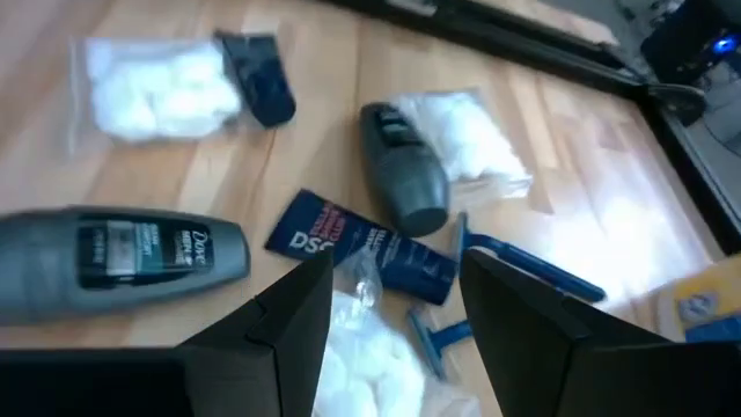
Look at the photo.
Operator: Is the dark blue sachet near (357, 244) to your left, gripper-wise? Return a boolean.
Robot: True
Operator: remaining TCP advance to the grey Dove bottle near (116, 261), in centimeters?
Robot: 3.4 centimeters
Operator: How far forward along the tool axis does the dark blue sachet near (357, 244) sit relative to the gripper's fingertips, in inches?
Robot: 3.6 inches
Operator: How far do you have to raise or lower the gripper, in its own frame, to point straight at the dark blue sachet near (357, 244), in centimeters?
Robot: 3.7 centimeters down
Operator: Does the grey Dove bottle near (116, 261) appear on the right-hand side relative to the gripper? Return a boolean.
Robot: False
